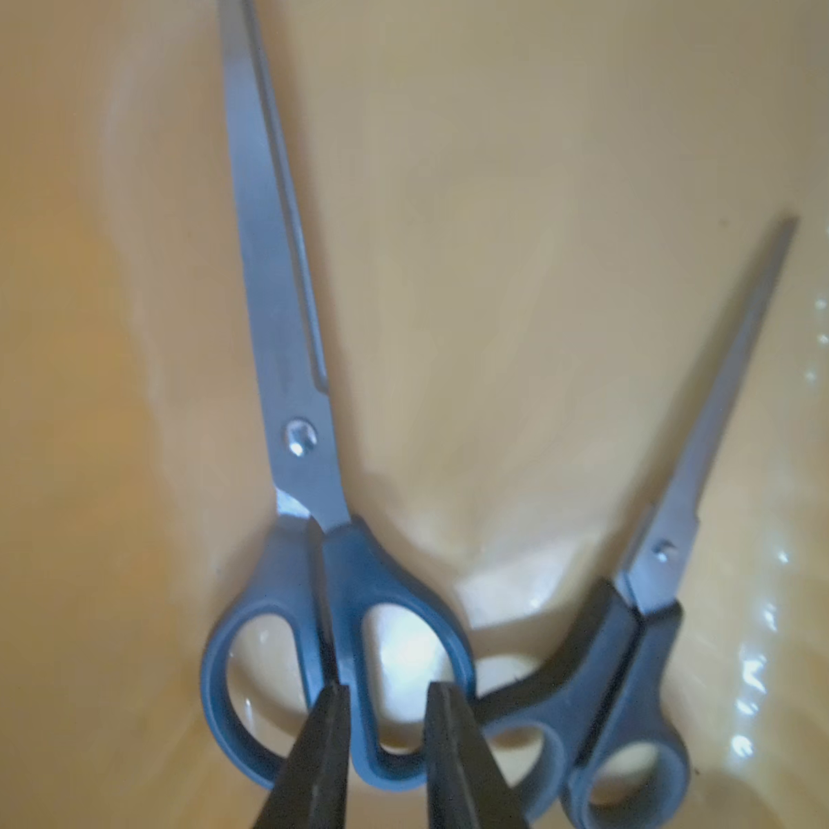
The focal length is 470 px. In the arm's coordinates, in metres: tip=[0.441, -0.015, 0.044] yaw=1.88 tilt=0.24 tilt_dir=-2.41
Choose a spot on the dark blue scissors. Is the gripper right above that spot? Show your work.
Dark blue scissors: at (327, 574)
Spot straight below the gripper: (405, 617)
Gap right in the picture ≈ -0.019 m
Gap up in the picture ≈ 0.012 m
Picture right, in the arm's axes = (cos(yaw), sin(yaw)) = (cos(1.88), sin(1.88)) = (-0.304, 0.953)
Picture up, in the arm's axes = (-sin(yaw), cos(yaw)) = (-0.953, -0.304)
Move = gap right × picture right + gap up × picture up = -0.019 × (-0.304, 0.953) + 0.012 × (-0.953, -0.304) = (-0.006, -0.022) m
Target = tip + move = (0.441, -0.015) + (-0.006, -0.022) = (0.435, -0.037) m
Distance to move = √((-0.006)² + (-0.022)²) = 0.023 m
Lined up (within 0.02 m)? 0.023 ≥ 0.02, so no
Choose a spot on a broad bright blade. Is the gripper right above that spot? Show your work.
Broad bright blade: at (280, 300)
Spot straight below the gripper: (405, 617)
Gap right in the picture ≈ -0.026 m
Gap up in the picture ≈ 0.073 m
Picture right, in the arm's axes = (cos(yaw), sin(yaw)) = (cos(1.88), sin(1.88)) = (-0.304, 0.953)
Picture up, in the arm's axes = (-sin(yaw), cos(yaw)) = (-0.953, -0.304)
Move = gap right × picture right + gap up × picture up = -0.026 × (-0.304, 0.953) + 0.073 × (-0.953, -0.304) = (-0.062, -0.047) m
Target = tip + move = (0.441, -0.015) + (-0.062, -0.047) = (0.379, -0.062) m
Distance to move = √((-0.062)² + (-0.047)²) = 0.078 m
Lined up (within 0.02 m)? 0.078 ≥ 0.02, so no
